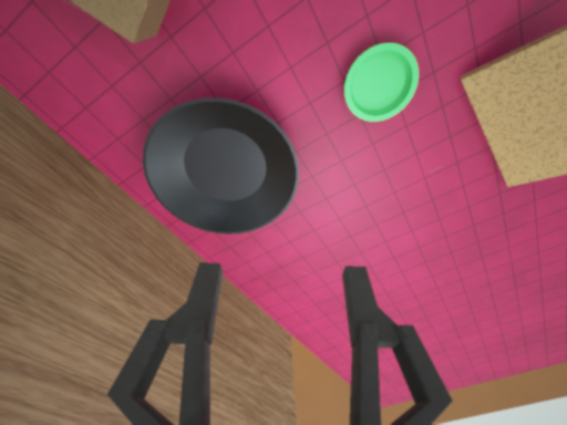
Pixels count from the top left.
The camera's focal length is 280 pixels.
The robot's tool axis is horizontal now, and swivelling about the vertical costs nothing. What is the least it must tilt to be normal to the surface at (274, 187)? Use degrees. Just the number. 57
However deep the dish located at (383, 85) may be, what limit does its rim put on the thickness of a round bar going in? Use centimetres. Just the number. 5.1
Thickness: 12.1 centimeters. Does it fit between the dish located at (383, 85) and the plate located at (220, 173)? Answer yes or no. no
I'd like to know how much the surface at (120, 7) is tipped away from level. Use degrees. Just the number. 0
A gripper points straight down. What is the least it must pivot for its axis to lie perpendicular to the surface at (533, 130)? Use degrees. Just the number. 27
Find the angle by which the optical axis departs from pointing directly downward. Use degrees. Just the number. 37
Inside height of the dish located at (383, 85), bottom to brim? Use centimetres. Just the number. 0.8
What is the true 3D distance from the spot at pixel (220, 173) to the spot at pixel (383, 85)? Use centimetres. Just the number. 17.1
